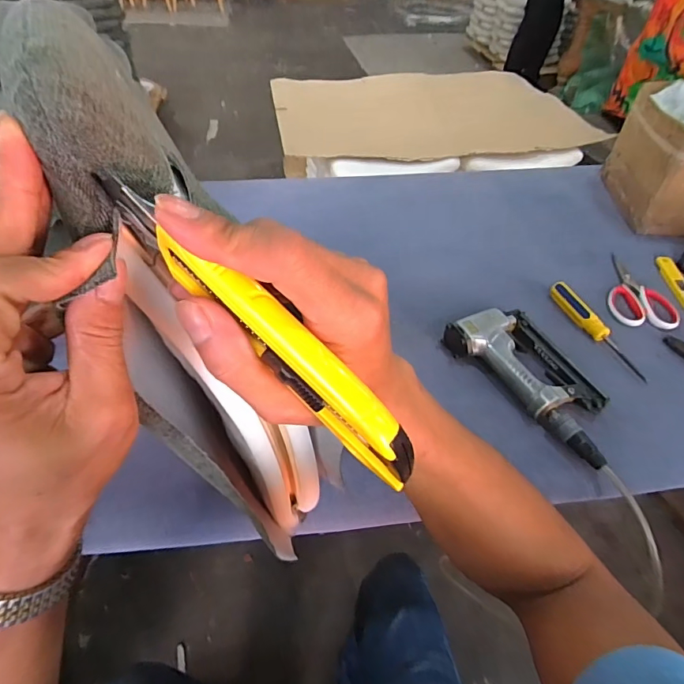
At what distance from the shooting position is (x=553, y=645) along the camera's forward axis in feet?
0.921

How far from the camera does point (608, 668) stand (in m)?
0.246

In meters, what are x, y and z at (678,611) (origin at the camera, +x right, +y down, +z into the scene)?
(0.778, 0.621, 1.059)

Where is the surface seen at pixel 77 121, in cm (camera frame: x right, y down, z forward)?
(-9.4, -7.8, 16.2)

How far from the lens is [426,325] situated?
28.13 inches

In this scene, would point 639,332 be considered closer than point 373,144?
Yes

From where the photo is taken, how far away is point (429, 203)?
0.948 meters

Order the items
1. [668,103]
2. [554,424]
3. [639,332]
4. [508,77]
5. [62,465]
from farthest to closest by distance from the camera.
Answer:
[508,77]
[668,103]
[639,332]
[554,424]
[62,465]

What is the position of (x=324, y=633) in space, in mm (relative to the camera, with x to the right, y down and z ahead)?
(-40, 678, 1067)

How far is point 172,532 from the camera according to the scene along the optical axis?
0.512 m

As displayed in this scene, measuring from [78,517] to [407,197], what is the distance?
0.892 m

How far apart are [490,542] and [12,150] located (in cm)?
31.2

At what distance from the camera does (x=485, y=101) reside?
2.063 meters

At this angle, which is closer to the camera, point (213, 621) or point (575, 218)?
point (575, 218)

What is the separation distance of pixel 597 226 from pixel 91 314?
3.113ft

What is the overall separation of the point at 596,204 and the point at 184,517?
3.171 feet

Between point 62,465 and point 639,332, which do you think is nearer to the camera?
point 62,465

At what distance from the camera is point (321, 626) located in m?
1.075

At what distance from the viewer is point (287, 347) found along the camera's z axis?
0.170m

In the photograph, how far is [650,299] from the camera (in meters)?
0.739

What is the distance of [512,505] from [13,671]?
0.281 metres

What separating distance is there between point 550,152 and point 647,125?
87.8cm

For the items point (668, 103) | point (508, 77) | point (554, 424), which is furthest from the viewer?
point (508, 77)
